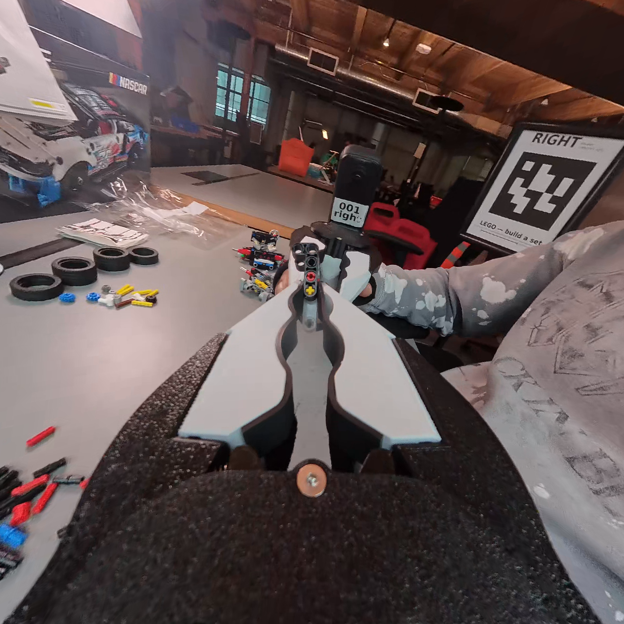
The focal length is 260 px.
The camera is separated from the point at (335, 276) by 287 millimetres.
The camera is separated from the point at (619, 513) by 191 millimetres.
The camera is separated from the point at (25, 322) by 270 millimetres.
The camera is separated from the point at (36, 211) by 449 millimetres.
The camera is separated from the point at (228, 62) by 4464 millimetres.
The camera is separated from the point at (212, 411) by 69 millimetres.
